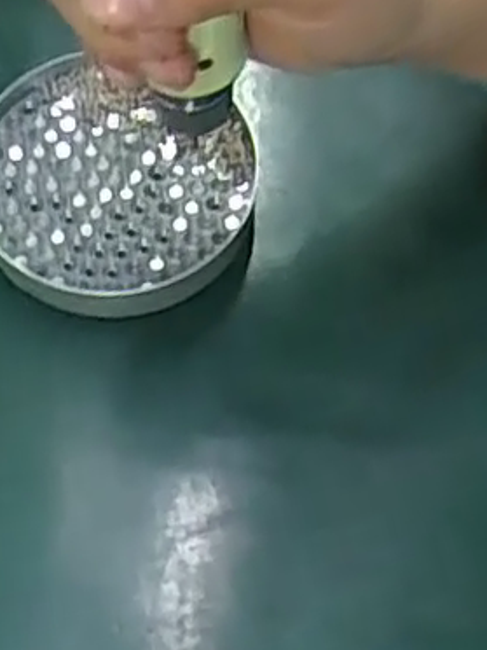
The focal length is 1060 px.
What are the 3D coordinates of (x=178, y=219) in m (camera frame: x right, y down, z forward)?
(-0.026, -0.042, 0.416)

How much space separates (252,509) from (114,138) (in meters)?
0.16

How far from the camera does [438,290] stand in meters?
0.45

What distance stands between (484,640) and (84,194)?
0.22 m

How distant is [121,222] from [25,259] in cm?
4.1

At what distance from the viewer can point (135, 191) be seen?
420 millimetres

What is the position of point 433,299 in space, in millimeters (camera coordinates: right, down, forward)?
(78, -11, 445)

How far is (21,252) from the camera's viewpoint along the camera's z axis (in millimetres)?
405

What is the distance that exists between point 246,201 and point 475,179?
0.354 ft

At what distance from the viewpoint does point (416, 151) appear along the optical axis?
45.5 cm

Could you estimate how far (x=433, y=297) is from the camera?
0.45 meters

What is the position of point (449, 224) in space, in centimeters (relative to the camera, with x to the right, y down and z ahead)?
(8.7, -4.3, 45.8)

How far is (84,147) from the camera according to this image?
0.43 m

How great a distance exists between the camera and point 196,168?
424 mm

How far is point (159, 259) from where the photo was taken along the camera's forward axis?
40.8 centimetres

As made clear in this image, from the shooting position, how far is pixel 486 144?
46.1 centimetres

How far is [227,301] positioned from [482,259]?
0.11m

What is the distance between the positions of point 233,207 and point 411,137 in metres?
0.09
